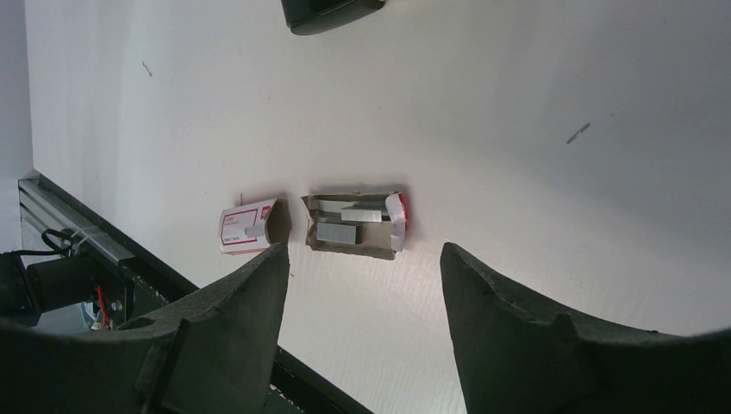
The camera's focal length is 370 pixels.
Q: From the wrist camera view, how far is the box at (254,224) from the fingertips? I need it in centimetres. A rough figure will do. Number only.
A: 16
